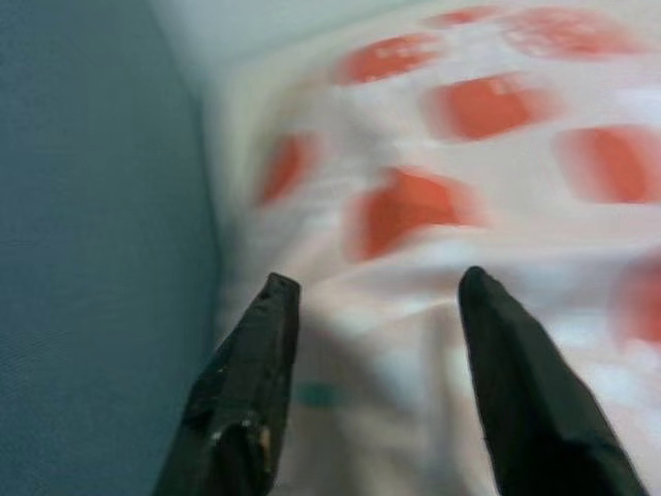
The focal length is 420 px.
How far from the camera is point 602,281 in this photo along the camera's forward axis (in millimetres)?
136

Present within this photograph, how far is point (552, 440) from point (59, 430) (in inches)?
6.30

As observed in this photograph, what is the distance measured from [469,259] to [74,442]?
15.5cm

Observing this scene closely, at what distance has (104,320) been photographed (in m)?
0.202

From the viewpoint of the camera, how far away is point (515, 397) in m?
0.073

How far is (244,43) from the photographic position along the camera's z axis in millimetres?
854

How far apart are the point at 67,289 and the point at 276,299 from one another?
13.7cm

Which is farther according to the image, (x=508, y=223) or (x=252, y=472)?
(x=508, y=223)

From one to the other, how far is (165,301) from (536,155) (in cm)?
23.5

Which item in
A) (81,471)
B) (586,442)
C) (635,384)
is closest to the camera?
(586,442)

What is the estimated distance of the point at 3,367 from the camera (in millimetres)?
136

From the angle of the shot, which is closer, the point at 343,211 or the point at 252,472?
the point at 252,472

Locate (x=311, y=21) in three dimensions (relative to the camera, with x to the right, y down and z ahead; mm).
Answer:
(-50, -468, 863)

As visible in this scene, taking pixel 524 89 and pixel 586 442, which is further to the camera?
pixel 524 89

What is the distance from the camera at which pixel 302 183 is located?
0.743 ft

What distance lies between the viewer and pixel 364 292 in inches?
5.68

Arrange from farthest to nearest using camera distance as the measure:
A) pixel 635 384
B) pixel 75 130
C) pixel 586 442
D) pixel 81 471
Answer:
1. pixel 75 130
2. pixel 81 471
3. pixel 635 384
4. pixel 586 442

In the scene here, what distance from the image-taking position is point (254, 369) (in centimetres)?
7.2

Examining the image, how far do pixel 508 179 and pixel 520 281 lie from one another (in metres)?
0.062

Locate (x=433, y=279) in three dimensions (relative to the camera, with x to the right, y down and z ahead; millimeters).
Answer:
(31, 10, 135)

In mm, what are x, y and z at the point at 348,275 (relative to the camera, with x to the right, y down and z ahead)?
(5, 10, 155)

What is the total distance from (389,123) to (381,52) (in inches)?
3.40

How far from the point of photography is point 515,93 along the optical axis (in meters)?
0.217
